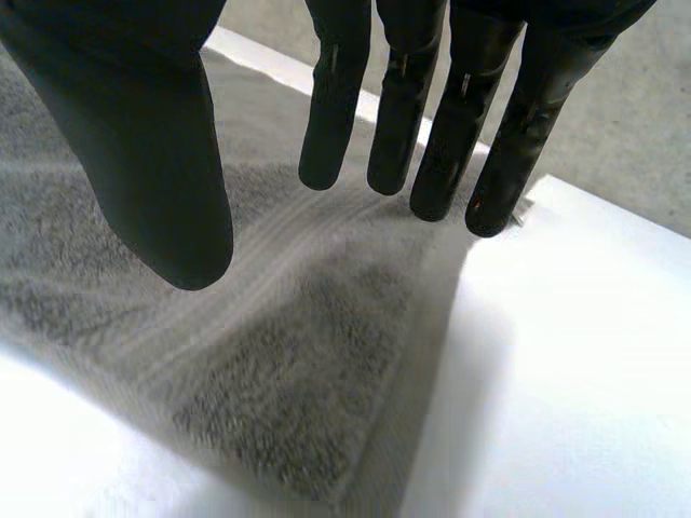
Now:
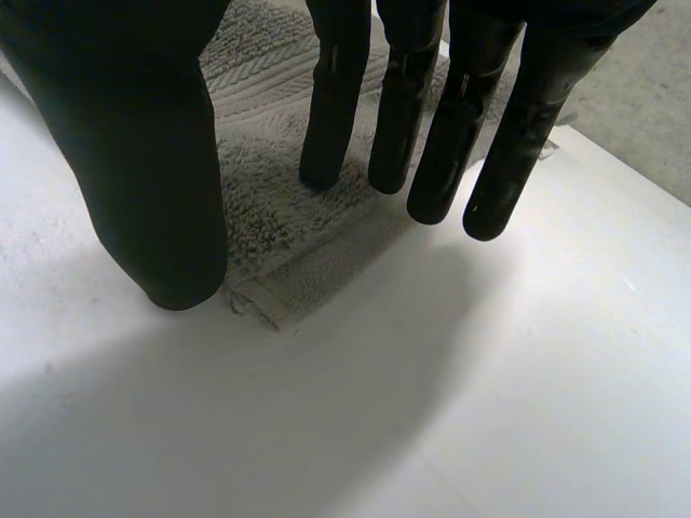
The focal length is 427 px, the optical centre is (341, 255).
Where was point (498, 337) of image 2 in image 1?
[522, 412]
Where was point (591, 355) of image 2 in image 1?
[614, 411]
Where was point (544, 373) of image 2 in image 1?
[575, 442]
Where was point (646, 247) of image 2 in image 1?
[637, 281]
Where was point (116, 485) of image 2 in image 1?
out of view
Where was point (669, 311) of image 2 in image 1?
[676, 345]
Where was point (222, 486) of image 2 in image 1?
out of view
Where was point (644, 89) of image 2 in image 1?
[597, 127]
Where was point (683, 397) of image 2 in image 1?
out of view
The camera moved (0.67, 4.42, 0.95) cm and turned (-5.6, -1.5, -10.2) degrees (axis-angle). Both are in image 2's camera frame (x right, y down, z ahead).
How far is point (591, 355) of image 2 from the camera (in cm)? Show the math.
In image 1: (614, 411)
Lens distortion: small
Without the rotation = (614, 411) rotated by (5.6, 1.5, 10.2) degrees = (592, 413)
Parallax in y = 413 − 355 = 58 px
Pixels from centre = 413 − 255 = 158 px
Depth = (focal length × move down − pixels from centre × move ahead) ÷ parallax = (427 × 4.42 − 158 × 0.95) ÷ 58 = (1887.34 − 150.1) ÷ 58 = 1737.24 ÷ 58 = 30.0 cm
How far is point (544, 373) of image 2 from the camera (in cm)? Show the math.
In image 1: (575, 442)
Lens distortion: small
Without the rotation = (575, 442) rotated by (5.6, 1.5, 10.2) degrees = (547, 434)
Parallax in y = 434 − 373 = 61 px
Pixels from centre = 434 − 255 = 179 px
Depth = (focal length × move down − pixels from centre × move ahead) ÷ parallax = (427 × 4.42 − 179 × 0.95) ÷ 61 = (1887.34 − 170.05) ÷ 61 = 1717.29 ÷ 61 = 28.2 cm
